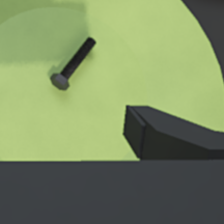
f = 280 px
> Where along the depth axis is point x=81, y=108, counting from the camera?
7.7 inches
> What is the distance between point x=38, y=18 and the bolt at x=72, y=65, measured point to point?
1.9 inches
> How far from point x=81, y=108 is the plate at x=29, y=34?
2.6 inches
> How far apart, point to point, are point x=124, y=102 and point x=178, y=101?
1.5 inches
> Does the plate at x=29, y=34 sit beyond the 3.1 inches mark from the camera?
Yes
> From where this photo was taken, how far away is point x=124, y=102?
8.2 inches
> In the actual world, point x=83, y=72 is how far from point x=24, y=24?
2.2 inches
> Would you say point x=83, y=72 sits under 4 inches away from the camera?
No
